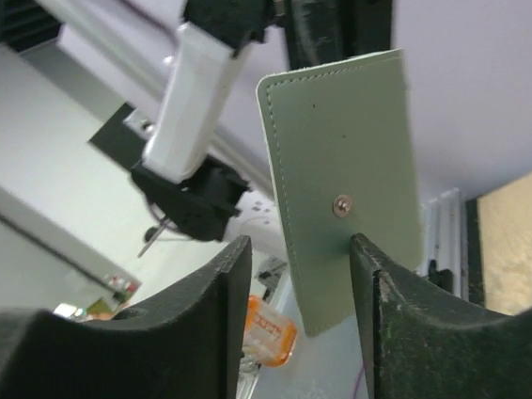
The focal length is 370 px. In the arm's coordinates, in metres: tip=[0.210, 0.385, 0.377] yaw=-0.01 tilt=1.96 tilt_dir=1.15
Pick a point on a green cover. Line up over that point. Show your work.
Green cover: at (336, 123)
Going straight down, the gripper lands at: (332, 269)
Offset right in the image ~ 0.042 m
Offset up in the image ~ 0.003 m
Image right, in the arm's axes = (cos(yaw), sin(yaw)) = (cos(-0.01), sin(-0.01)) = (1.000, -0.010)
Image up, in the arm's axes = (-sin(yaw), cos(yaw)) = (0.010, 1.000)
Move = offset right * image right + offset up * image up = 0.042 * (1.000, -0.010) + 0.003 * (0.010, 1.000) = (0.042, 0.003) m
Target = tip + move = (0.210, 0.385) + (0.042, 0.003) = (0.252, 0.388) m
Distance to move = sqrt(0.042**2 + 0.003**2) = 0.042 m
Lined up before the move (within 0.02 m)? 0.042 >= 0.02, so no
